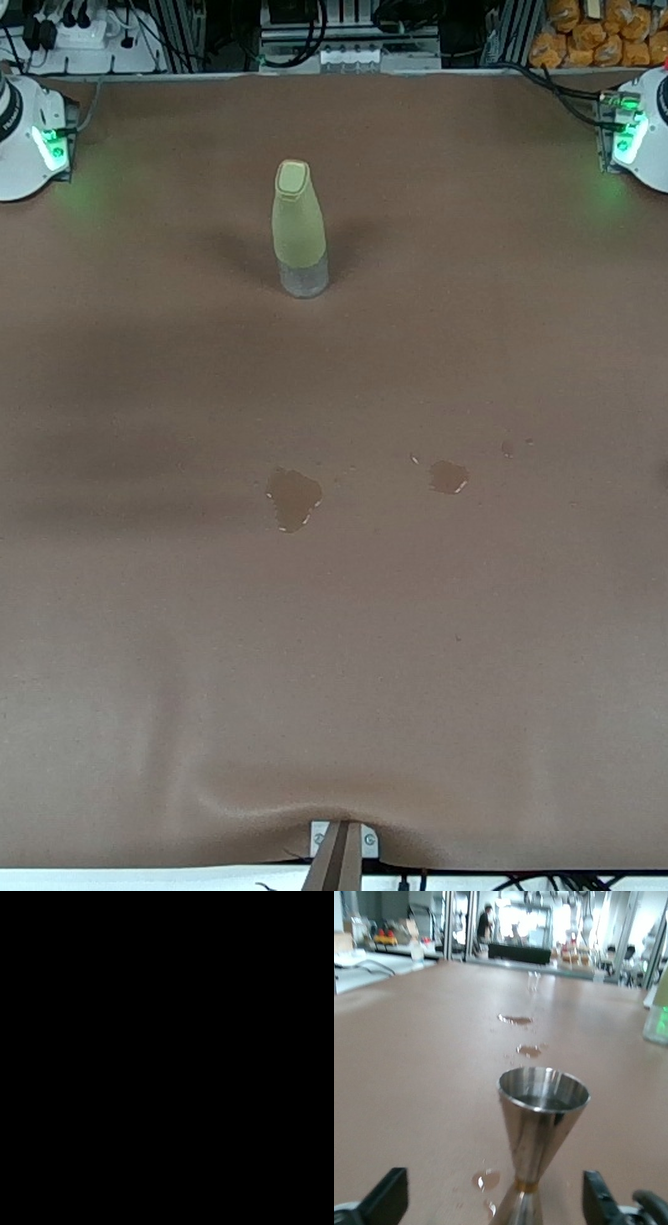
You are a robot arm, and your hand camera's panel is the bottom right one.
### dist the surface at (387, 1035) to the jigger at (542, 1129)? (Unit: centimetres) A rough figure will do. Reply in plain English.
The vector from the surface at (387, 1035) to the jigger at (542, 1129) has a length of 45 centimetres.

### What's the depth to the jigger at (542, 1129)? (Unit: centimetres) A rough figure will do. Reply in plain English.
Measured from the camera, the jigger at (542, 1129) is 15 centimetres away.

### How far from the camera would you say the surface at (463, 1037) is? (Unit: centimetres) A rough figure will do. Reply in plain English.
The surface at (463, 1037) is at a depth of 58 centimetres.

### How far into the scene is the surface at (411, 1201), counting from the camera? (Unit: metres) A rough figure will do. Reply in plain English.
Along the camera's viewing axis, the surface at (411, 1201) is 0.22 metres out.

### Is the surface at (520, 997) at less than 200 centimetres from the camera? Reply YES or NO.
YES.

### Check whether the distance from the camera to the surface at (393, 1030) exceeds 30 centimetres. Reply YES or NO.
YES.

